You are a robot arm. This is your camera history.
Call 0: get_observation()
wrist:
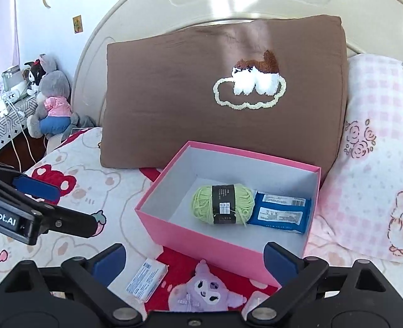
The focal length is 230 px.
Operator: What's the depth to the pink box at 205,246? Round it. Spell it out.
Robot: fourteen inches
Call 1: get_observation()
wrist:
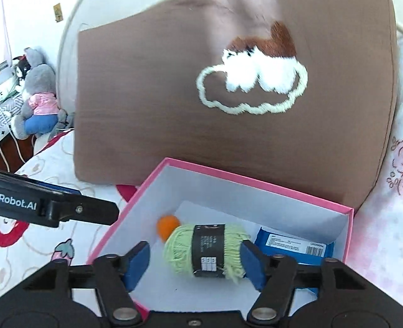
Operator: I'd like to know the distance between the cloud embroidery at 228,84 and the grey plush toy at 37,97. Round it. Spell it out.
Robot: thirty-eight inches
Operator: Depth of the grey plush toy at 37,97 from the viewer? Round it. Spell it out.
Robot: thirty-three inches
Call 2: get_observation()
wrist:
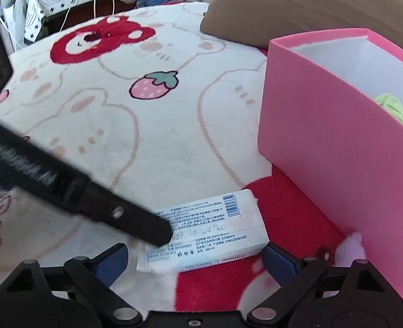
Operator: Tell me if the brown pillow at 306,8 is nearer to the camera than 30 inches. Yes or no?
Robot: yes
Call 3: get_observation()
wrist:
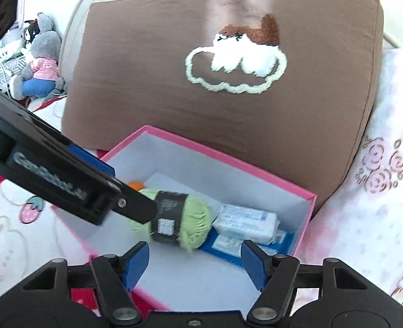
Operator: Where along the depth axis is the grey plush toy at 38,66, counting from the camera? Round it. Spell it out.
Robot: thirty-three inches
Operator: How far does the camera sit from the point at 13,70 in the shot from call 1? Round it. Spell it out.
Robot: thirty-nine inches
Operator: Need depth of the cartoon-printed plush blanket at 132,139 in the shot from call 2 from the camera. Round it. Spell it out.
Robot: nine inches
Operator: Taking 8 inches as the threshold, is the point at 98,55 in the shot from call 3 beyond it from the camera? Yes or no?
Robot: yes
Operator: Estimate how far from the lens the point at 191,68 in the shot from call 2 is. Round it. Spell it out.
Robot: thirteen inches
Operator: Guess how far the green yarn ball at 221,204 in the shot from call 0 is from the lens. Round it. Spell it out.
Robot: seventeen inches
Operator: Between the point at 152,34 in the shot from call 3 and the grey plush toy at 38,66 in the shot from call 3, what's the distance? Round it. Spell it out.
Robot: thirty-three inches
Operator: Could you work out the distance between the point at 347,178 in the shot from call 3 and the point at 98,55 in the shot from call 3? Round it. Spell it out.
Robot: twenty inches
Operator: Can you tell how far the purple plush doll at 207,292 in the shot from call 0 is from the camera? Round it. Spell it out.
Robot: thirteen inches
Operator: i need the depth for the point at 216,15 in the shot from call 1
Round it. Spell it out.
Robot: twelve inches
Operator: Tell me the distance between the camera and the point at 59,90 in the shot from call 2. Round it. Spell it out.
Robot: twelve inches
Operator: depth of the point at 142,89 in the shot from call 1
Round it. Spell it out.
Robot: fifteen inches
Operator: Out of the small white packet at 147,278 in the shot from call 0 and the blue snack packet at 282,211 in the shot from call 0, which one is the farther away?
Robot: the blue snack packet
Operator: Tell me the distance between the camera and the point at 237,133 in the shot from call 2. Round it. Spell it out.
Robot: nine inches
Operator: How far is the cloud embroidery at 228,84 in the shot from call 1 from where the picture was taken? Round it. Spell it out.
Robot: twelve inches
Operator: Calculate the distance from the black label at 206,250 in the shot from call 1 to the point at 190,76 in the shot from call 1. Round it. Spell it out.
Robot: ten inches
